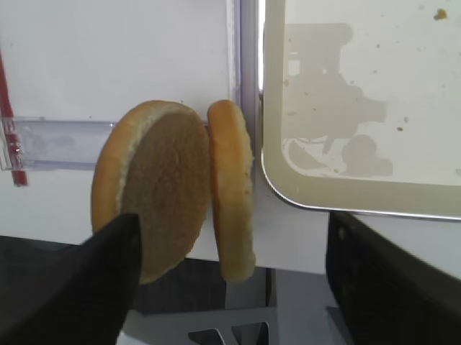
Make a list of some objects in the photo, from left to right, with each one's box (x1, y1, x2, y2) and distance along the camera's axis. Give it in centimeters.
- red stick: [0, 54, 28, 186], 26.5 cm
- beige tray: [262, 0, 461, 218], 19.6 cm

